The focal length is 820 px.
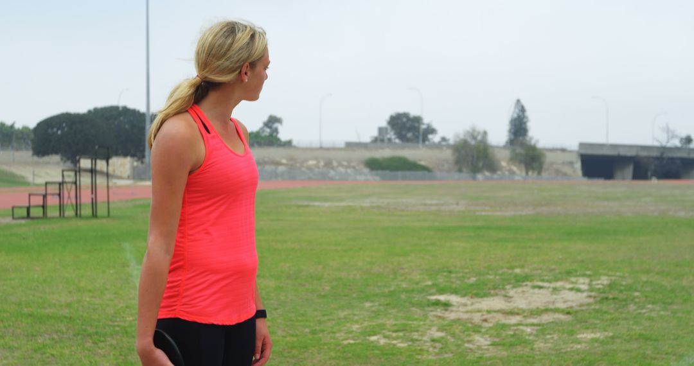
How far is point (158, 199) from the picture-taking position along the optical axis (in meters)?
2.51

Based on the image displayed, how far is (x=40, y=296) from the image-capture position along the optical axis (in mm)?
9906

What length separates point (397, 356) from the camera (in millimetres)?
6977

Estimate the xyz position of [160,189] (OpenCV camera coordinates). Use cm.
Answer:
(-56, 2, 249)

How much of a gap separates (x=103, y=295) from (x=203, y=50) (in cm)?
801

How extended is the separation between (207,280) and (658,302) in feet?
26.9

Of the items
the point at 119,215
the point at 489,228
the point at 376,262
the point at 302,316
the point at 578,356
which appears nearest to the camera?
the point at 578,356

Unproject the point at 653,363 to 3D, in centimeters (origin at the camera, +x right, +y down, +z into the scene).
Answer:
(249, 147, 668)

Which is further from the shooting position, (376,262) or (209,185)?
(376,262)

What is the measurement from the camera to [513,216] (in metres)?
26.5

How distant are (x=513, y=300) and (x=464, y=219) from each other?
1553cm

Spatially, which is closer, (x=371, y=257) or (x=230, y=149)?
(x=230, y=149)

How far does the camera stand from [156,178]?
8.20 ft

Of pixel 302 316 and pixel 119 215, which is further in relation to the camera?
pixel 119 215

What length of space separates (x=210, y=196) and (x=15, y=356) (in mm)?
5106

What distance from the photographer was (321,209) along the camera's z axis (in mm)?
31188

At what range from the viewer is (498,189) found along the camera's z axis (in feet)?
185

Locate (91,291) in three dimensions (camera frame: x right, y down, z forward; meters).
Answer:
(-3.20, 1.36, 10.34)

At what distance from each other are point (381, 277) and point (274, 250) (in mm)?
4104

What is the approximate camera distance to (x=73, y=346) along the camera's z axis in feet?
23.9

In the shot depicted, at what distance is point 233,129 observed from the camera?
2.81 metres

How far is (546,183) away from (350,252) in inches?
2483

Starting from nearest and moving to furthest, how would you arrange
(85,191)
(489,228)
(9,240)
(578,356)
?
(578,356) → (9,240) → (489,228) → (85,191)
